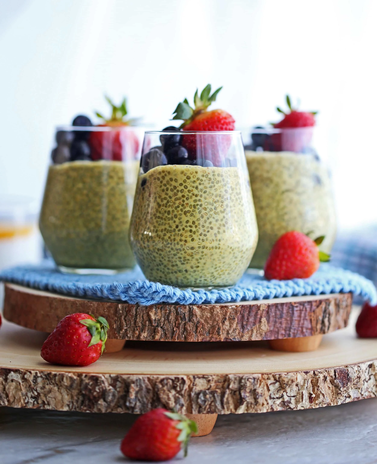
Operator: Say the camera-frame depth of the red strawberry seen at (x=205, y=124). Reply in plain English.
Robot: Around 57.8 cm.
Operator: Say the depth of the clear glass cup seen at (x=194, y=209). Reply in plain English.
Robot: Around 56.1 cm.
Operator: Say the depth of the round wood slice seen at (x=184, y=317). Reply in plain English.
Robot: Around 55.8 cm.
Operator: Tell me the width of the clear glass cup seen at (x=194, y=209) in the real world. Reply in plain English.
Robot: Probably around 7.3 cm.
